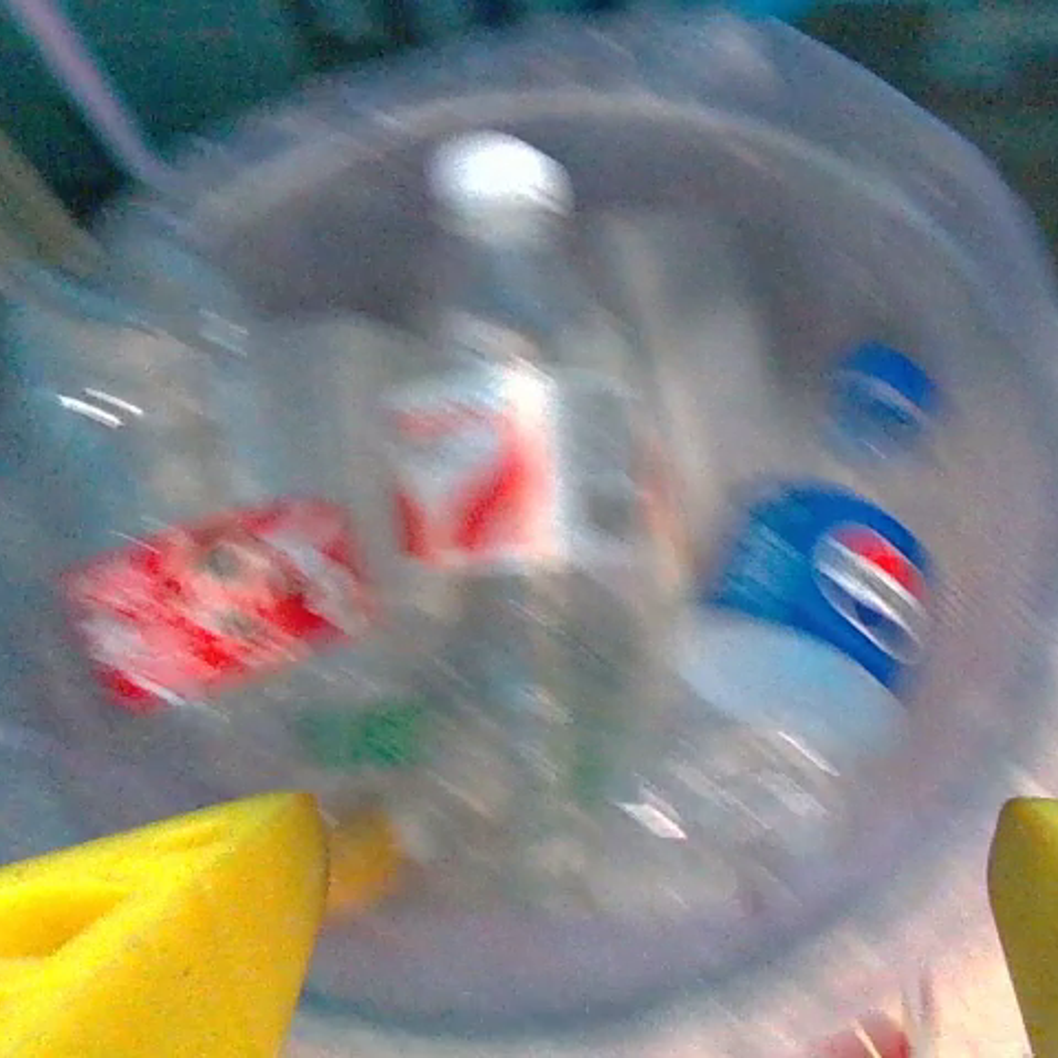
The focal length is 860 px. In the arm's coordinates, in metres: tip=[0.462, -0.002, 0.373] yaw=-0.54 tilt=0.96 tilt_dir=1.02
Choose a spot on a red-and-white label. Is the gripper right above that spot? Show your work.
Red-and-white label: pixel (501, 477)
Where the gripper would land: (652, 907)
Error right in the image ≈ -0.039 m
Error up in the image ≈ 0.099 m
Image right, in the arm's axes = (cos(yaw), sin(yaw)) = (cos(-0.54), sin(-0.54)) = (0.858, -0.514)
Image up, in the arm's axes = (-sin(yaw), cos(yaw)) = (0.514, 0.858)
Move = error right · image right + error up · image up = -0.039 · (0.858, -0.514) + 0.099 · (0.514, 0.858) = (0.017, 0.105) m
New position = tip + move = (0.462, -0.002) + (0.017, 0.105) = (0.479, 0.103) m
Length of the move = √(0.017² + 0.105²) = 0.106 m
Lined up (within 0.02 m)? 0.106 ≥ 0.02, so no
